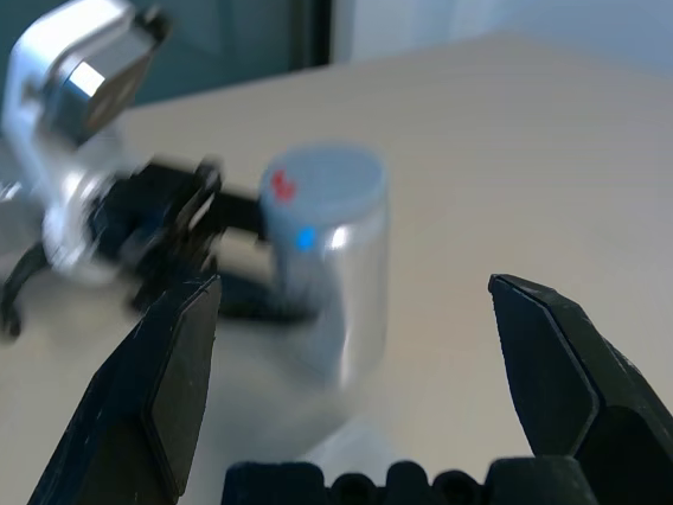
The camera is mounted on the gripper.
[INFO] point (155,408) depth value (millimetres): 80
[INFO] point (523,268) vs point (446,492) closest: point (446,492)
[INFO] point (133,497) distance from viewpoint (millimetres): 78
